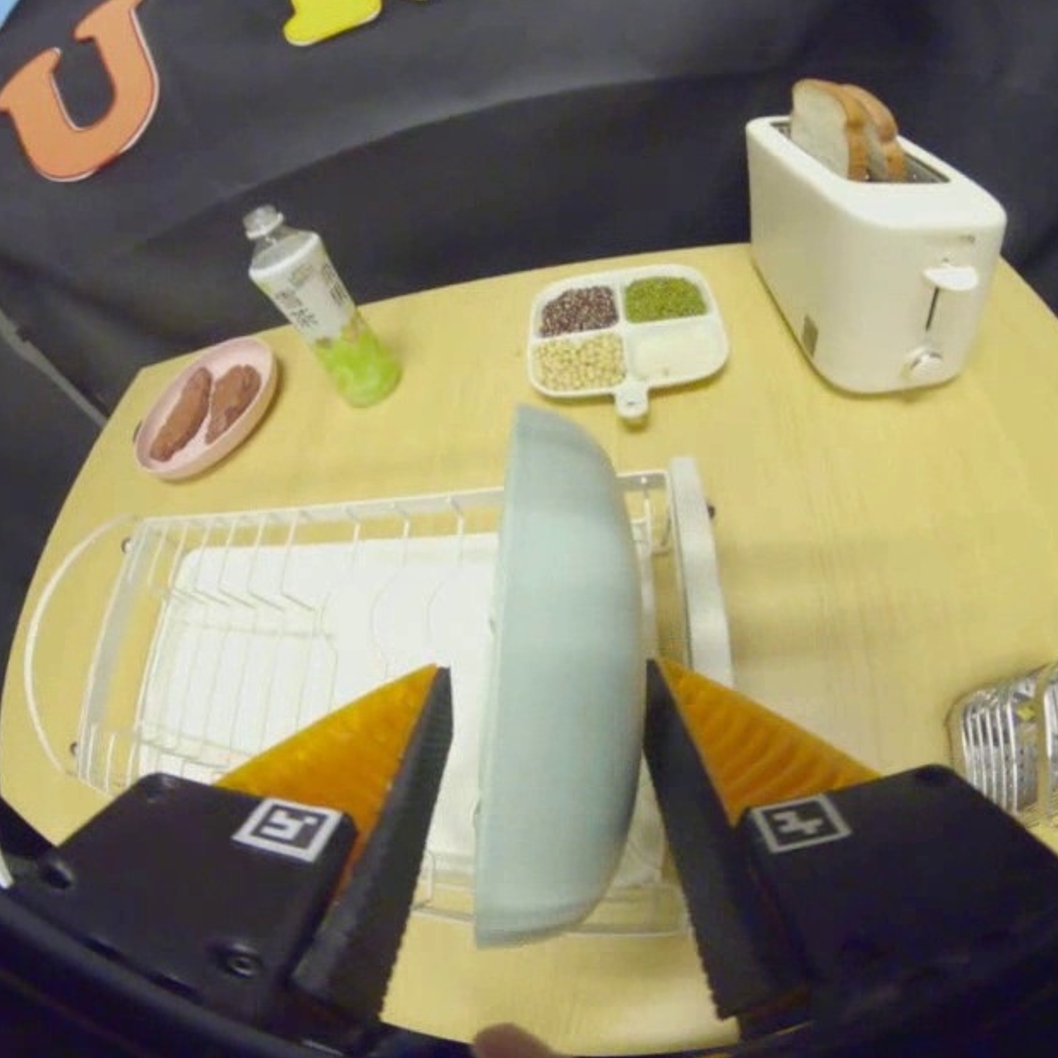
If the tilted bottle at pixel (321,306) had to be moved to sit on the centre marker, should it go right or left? right
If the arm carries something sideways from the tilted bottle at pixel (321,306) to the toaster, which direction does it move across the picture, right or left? right
